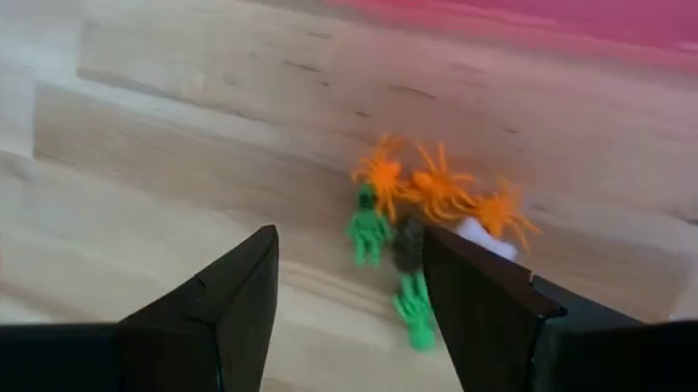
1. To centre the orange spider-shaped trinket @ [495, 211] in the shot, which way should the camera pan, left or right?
right
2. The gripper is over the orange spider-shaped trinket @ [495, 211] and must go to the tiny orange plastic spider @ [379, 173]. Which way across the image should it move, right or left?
left
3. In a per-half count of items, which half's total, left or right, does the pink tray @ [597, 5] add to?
right
